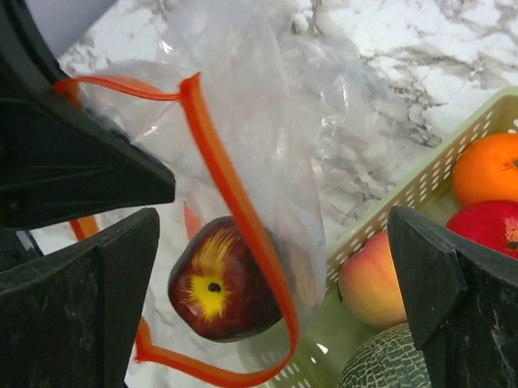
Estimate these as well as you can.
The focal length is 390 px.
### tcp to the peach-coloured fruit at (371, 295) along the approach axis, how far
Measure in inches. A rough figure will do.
roughly 1 inch

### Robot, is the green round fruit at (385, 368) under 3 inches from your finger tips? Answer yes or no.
no

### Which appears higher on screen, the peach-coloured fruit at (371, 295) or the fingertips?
the fingertips

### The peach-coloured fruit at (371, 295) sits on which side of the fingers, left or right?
right

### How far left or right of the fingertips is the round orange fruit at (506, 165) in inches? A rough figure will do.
right by 7 inches

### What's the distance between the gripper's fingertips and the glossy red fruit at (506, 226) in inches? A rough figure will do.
roughly 7 inches

